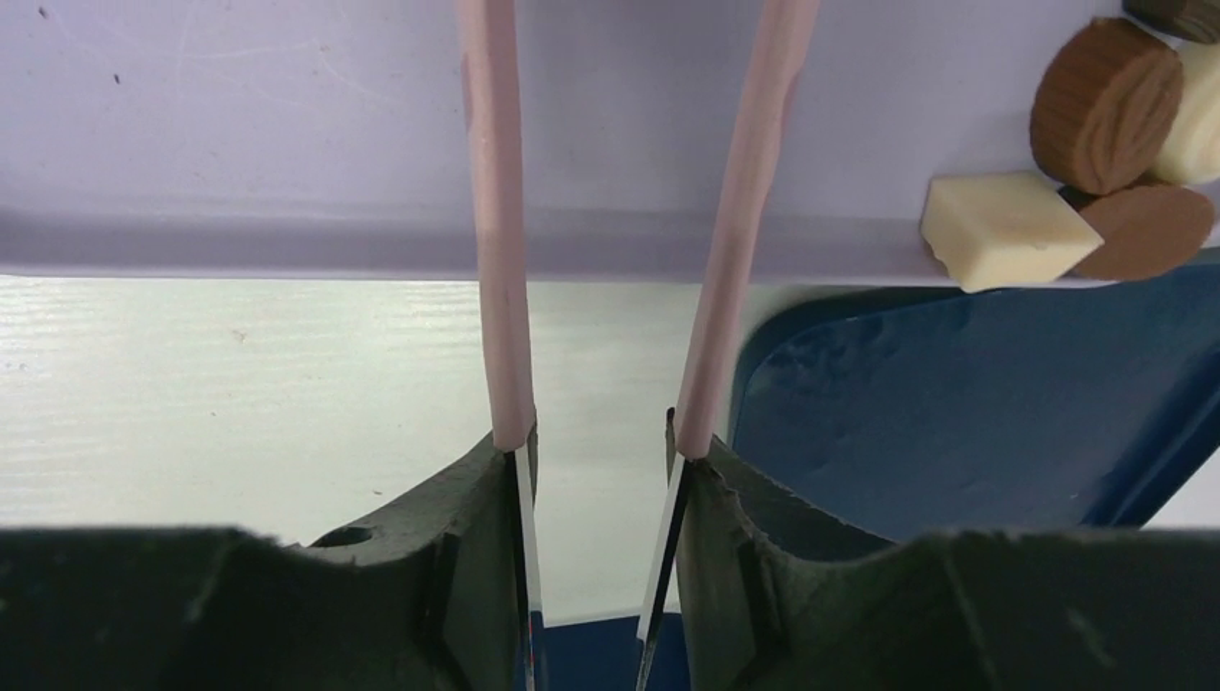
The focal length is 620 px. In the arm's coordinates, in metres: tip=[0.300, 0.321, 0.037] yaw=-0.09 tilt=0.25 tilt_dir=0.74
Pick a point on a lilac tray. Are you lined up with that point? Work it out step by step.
Lilac tray: pixel (235, 136)
Going straight down, the gripper lands at: (584, 345)
Gap right in the image ≈ -0.068 m
Gap up in the image ≈ 0.063 m
Image right, in the arm's axes = (cos(yaw), sin(yaw)) = (cos(-0.09), sin(-0.09)) = (0.996, -0.090)
Image up, in the arm's axes = (-sin(yaw), cos(yaw)) = (0.090, 0.996)
Move = gap right * image right + gap up * image up = -0.068 * (0.996, -0.090) + 0.063 * (0.090, 0.996) = (-0.062, 0.069) m
New position = tip + move = (0.300, 0.321) + (-0.062, 0.069) = (0.238, 0.390) m
Distance to move = sqrt((-0.062)^2 + 0.069^2) = 0.093 m
Lined up (within 0.02 m)? 0.093 >= 0.02, so no
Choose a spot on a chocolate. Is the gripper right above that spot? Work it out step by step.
Chocolate: pixel (1107, 100)
Going straight down, the gripper lands at: (584, 345)
Gap right in the image ≈ 0.105 m
Gap up in the image ≈ 0.067 m
Image right, in the arm's axes = (cos(yaw), sin(yaw)) = (cos(-0.09), sin(-0.09)) = (0.996, -0.090)
Image up, in the arm's axes = (-sin(yaw), cos(yaw)) = (0.090, 0.996)
Move = gap right * image right + gap up * image up = 0.105 * (0.996, -0.090) + 0.067 * (0.090, 0.996) = (0.111, 0.057) m
New position = tip + move = (0.300, 0.321) + (0.111, 0.057) = (0.411, 0.378) m
Distance to move = sqrt(0.111^2 + 0.057^2) = 0.125 m
Lined up (within 0.02 m)? 0.125 >= 0.02, so no
